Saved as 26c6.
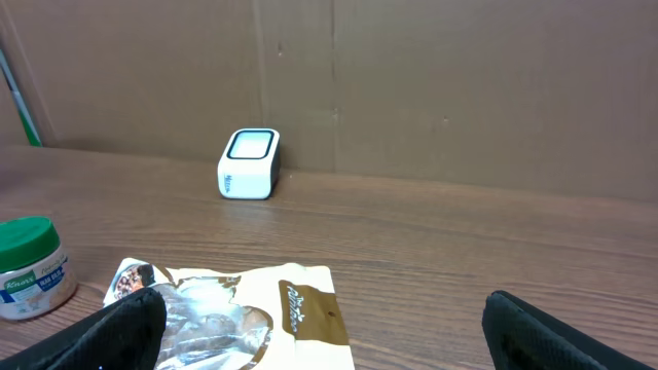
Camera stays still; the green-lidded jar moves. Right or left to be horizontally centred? right
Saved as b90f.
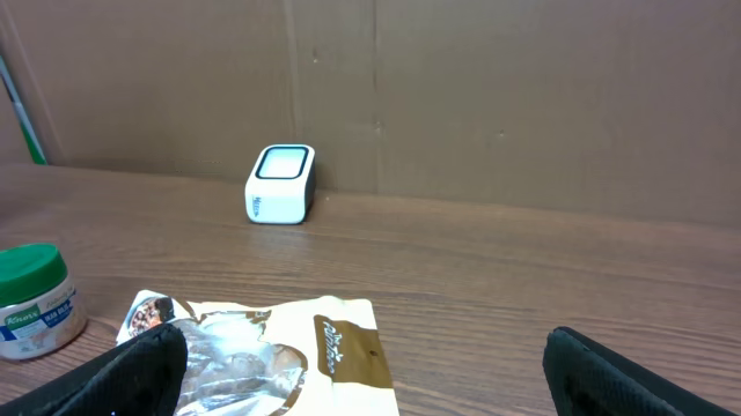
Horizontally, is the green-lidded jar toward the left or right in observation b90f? left
